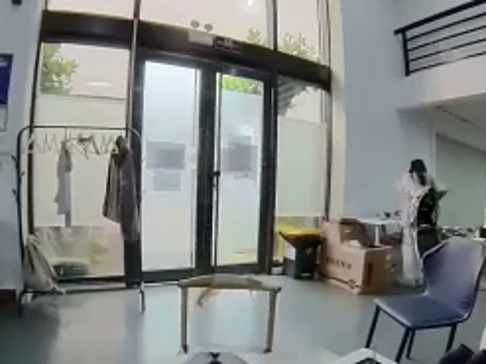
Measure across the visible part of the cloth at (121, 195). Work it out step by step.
True size ≈ 71.9 cm
Edges: (121, 138), (121, 229)
Size in the image = 229 - 138 = 91 px
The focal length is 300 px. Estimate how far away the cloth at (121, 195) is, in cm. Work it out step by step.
Distance = focal length × true size / size in the image = 300 × 71.9 / 91 = 237.0 cm
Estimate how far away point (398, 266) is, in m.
3.053
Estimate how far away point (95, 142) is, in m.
2.406
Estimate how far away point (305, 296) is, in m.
2.697
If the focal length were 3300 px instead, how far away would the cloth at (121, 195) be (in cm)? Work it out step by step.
Distance = focal length × true size / size in the image = 3300 × 71.9 / 91 = 2607.4 cm
